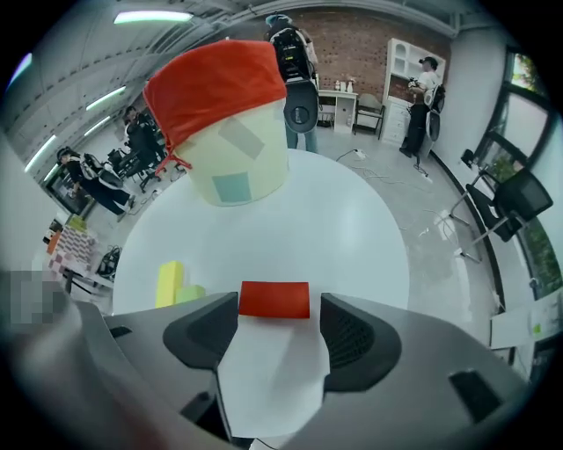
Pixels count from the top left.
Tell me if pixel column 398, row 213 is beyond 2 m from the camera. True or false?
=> false
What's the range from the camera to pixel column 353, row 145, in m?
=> approximately 1.62 m
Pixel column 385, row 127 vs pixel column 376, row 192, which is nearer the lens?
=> pixel column 376, row 192
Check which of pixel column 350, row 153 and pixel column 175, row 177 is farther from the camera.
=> pixel column 175, row 177
